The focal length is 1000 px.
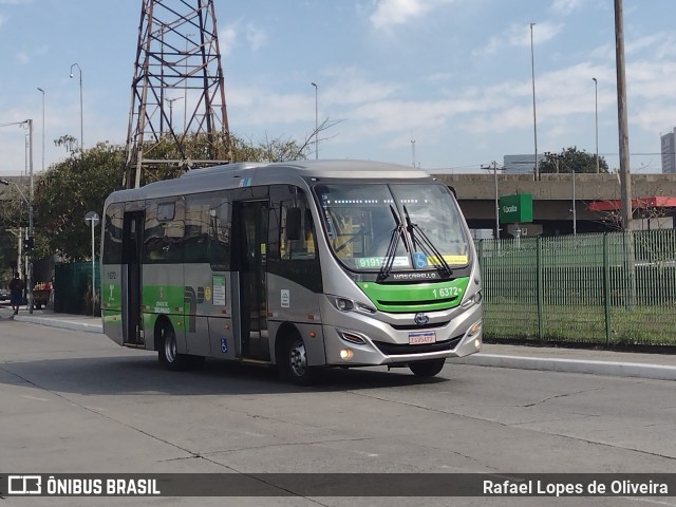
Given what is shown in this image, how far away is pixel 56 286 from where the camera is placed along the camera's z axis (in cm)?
4719

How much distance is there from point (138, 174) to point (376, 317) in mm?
23669

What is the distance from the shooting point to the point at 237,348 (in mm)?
15742

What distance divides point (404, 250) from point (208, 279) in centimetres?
398

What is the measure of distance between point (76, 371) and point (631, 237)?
10.6 meters

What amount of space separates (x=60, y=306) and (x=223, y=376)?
3145 centimetres

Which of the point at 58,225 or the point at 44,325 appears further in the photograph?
the point at 58,225

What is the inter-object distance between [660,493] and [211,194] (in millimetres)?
10434

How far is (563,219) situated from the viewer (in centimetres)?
6309

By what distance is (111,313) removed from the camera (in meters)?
20.2

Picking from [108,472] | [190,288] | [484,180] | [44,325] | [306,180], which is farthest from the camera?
[484,180]

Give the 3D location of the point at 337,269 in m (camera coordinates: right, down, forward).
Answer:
(-0.01, 0.22, 13.71)

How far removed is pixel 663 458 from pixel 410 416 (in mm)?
3531

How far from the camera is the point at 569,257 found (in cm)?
1939

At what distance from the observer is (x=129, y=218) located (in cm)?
1967

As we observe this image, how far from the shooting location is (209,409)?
1307 cm

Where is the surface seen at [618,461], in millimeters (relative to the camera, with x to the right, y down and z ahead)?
(2492, 1845, 8883)

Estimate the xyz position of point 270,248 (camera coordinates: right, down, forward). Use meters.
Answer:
(-1.01, -0.07, 15.09)

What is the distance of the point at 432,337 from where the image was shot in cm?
1398

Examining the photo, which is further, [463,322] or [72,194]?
[72,194]

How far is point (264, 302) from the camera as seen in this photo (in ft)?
49.8

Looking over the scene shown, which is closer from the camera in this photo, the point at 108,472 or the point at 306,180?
the point at 108,472

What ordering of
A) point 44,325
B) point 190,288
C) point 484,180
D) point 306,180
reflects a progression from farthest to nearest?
point 484,180
point 44,325
point 190,288
point 306,180
